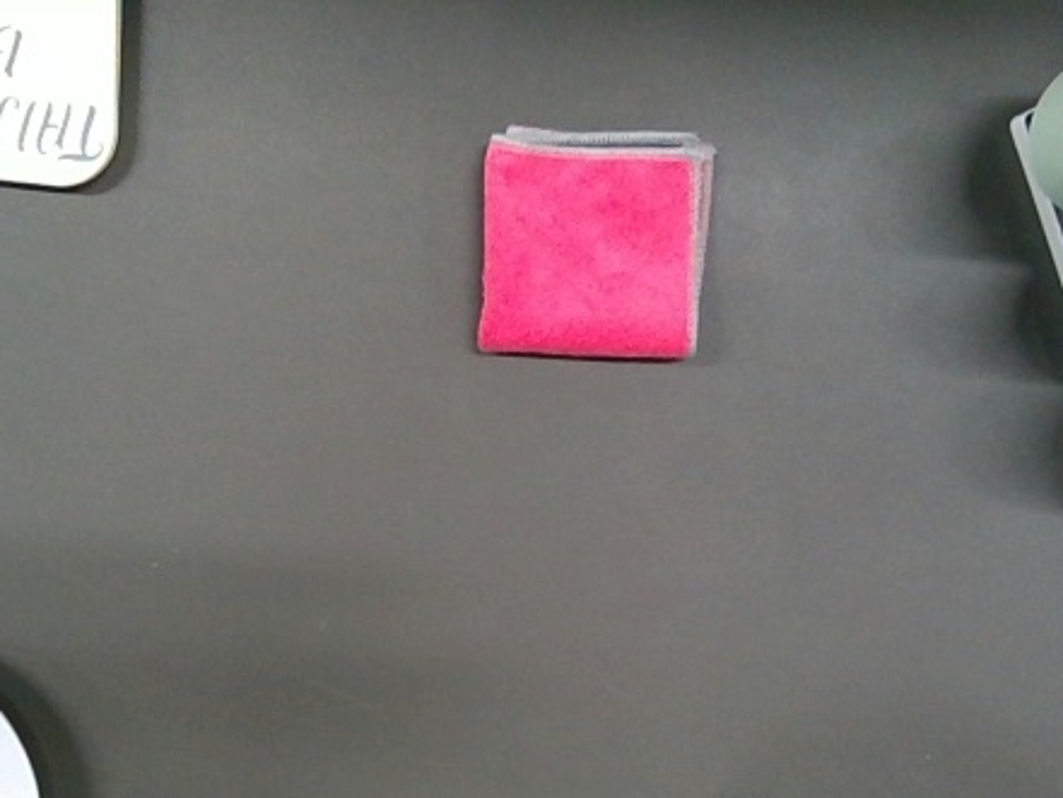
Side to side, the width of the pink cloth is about 12 cm.
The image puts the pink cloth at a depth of 50 cm.
